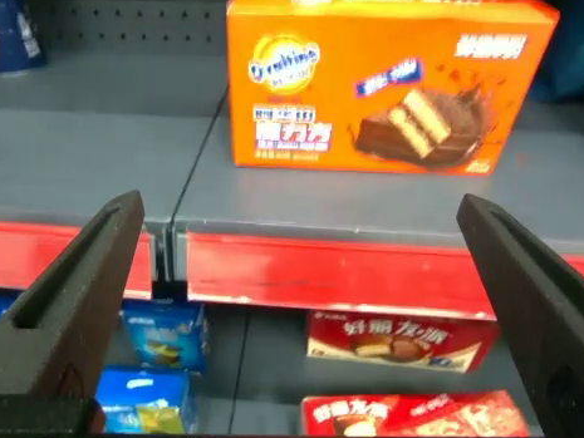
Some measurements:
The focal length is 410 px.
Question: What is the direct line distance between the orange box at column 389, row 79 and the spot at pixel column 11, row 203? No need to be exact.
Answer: 24 cm

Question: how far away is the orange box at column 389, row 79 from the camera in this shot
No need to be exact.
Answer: 25 cm

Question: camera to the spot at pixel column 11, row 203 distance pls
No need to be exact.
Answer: 24 cm

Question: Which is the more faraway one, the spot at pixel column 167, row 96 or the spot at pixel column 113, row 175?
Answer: the spot at pixel column 167, row 96

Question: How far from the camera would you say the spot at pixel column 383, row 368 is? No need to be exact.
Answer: 63 cm

